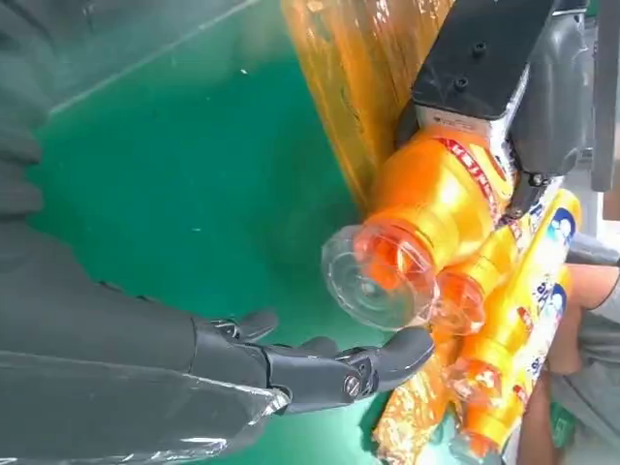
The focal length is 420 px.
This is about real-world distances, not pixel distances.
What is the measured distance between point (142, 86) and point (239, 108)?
0.05 meters

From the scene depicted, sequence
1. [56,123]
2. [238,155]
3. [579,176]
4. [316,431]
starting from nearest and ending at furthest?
1. [56,123]
2. [238,155]
3. [316,431]
4. [579,176]

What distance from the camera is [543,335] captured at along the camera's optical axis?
0.52 m

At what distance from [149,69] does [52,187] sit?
0.07 m

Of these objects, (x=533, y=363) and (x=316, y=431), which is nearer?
(x=316, y=431)

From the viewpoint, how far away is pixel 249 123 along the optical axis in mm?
240

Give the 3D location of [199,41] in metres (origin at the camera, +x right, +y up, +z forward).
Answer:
(-0.055, 0.095, 0.209)

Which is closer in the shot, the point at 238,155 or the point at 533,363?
the point at 238,155

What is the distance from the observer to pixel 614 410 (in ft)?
2.33

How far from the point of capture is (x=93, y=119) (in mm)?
182

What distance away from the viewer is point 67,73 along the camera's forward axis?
170 millimetres

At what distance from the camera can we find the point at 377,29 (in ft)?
0.98

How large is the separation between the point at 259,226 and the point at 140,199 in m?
0.07

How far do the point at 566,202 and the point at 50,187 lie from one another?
1.917 ft

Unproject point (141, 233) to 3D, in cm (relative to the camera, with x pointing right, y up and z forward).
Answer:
(-8.1, -0.1, 20.6)

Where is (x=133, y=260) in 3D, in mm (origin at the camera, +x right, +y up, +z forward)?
(-85, -13, 205)

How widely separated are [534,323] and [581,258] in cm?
40.9

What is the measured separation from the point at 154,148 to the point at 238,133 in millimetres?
50

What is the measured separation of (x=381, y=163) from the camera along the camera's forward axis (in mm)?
334

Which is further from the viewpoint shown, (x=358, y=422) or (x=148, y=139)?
(x=358, y=422)

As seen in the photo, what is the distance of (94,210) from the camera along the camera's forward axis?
0.19m

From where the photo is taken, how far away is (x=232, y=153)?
236mm

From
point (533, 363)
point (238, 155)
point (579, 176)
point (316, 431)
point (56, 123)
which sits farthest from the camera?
point (579, 176)
